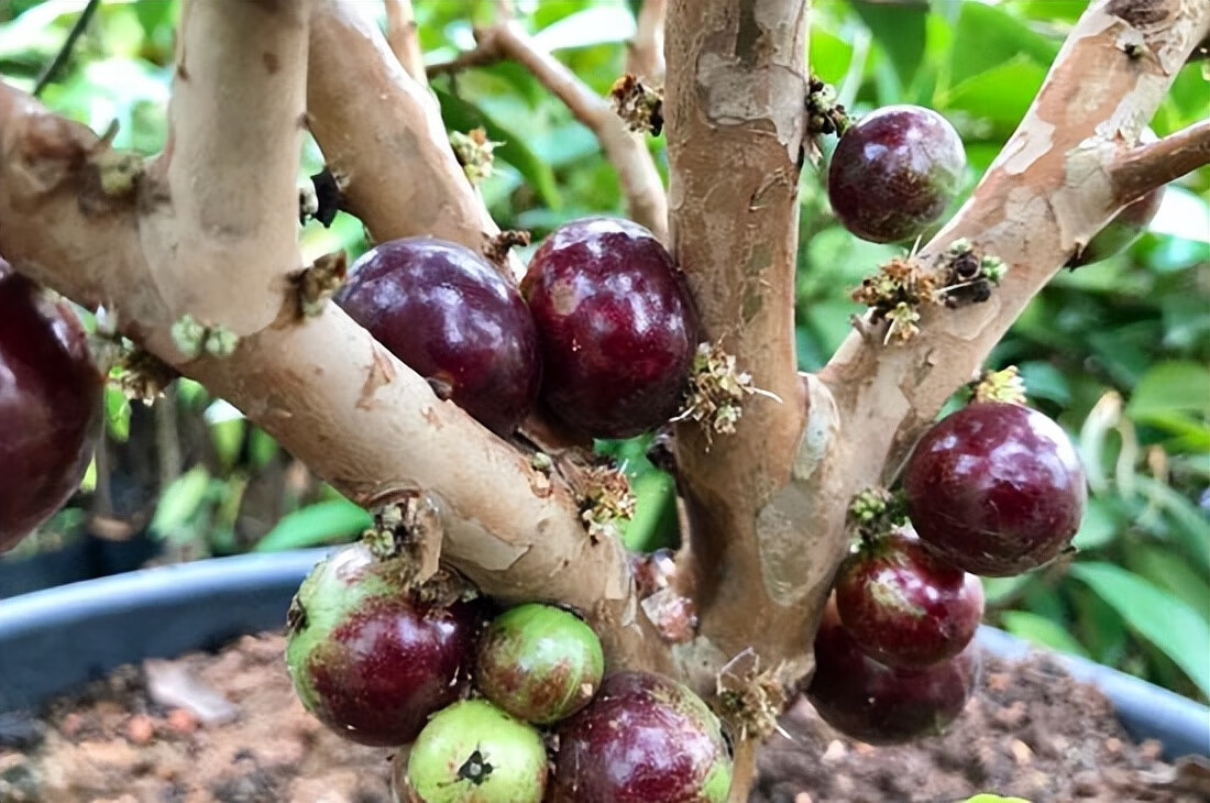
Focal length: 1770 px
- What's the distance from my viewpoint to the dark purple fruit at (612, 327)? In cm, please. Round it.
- Its depth is about 20 cm.
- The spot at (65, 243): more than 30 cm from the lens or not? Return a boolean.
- false
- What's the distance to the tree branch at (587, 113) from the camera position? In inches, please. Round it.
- Somewhere near 11 in.
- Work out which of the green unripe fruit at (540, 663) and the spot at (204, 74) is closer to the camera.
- The spot at (204, 74).
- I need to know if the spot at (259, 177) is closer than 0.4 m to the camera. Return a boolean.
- true
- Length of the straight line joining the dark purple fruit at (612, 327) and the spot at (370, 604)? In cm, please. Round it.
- Straight line: 4 cm.
